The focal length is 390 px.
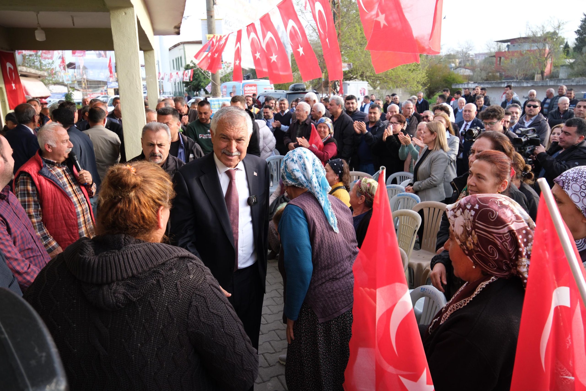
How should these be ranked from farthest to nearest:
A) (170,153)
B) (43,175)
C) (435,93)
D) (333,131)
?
(435,93), (333,131), (170,153), (43,175)

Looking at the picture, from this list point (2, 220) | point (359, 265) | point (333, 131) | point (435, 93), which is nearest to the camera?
point (359, 265)

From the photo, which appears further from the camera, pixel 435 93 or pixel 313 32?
pixel 435 93

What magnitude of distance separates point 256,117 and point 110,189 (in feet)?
29.6

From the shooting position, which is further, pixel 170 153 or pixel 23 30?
pixel 23 30

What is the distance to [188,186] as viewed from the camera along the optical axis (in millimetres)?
2443

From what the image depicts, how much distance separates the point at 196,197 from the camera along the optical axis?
243cm

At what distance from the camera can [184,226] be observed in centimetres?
243

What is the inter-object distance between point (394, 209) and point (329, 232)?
263 centimetres

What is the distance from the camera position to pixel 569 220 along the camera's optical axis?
2111 mm

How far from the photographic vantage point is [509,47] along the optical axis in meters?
57.0

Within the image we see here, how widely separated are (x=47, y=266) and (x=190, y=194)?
1.11 meters

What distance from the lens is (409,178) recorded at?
6.09m

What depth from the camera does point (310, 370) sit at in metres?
2.33

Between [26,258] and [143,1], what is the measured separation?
550 cm

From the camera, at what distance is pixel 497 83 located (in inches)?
1141

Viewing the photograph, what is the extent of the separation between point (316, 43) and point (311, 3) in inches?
928

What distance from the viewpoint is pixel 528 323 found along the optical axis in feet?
4.01

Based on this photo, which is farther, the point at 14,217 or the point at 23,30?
the point at 23,30

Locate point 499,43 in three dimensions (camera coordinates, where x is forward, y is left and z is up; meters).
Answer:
(60.94, -32.57, 23.94)

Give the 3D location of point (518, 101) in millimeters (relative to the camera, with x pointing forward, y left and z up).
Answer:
(11930, -6949, 2908)

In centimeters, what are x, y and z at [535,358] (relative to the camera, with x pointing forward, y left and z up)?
(119, -75, -50)

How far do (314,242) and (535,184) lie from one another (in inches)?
143
